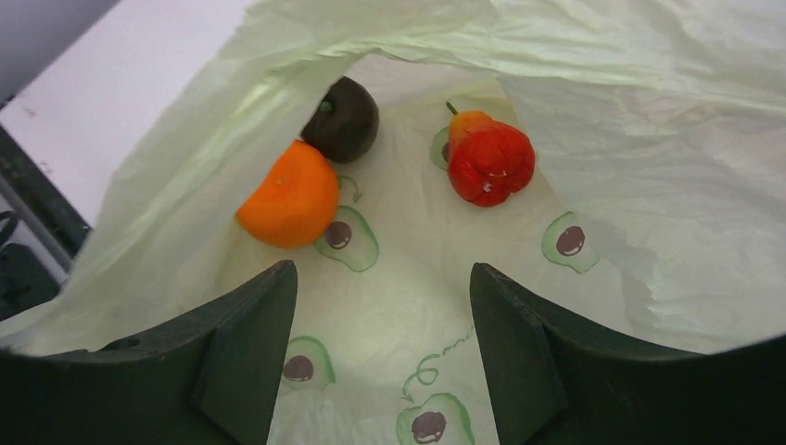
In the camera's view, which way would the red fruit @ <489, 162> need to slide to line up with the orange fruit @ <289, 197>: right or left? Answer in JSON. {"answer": "left"}
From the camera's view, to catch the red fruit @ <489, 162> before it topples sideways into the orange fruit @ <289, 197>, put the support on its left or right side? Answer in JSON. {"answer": "left"}
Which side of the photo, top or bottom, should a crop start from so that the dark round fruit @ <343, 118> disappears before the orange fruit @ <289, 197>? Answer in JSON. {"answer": "top"}
